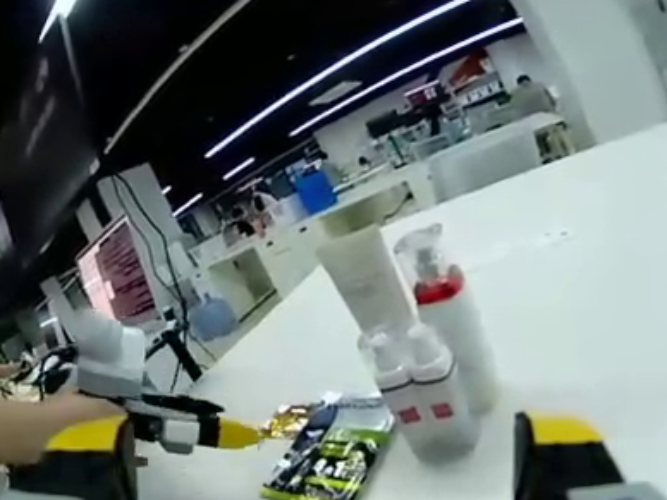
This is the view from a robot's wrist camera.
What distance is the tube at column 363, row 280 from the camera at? 28.6 cm.
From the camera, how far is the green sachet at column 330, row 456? 30.4 cm.
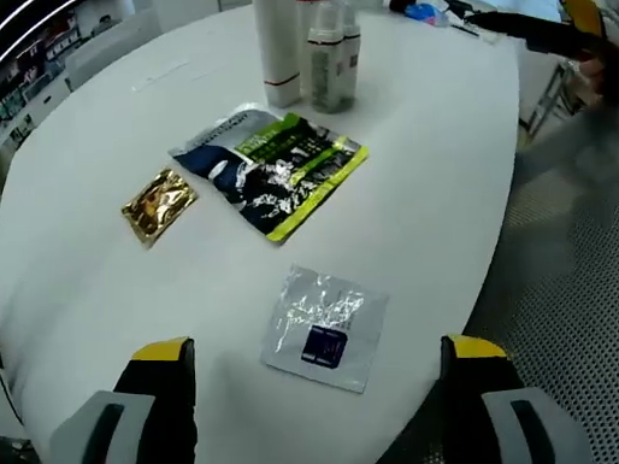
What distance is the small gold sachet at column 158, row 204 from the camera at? 19.4 cm.
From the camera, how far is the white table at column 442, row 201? 18.6 cm.
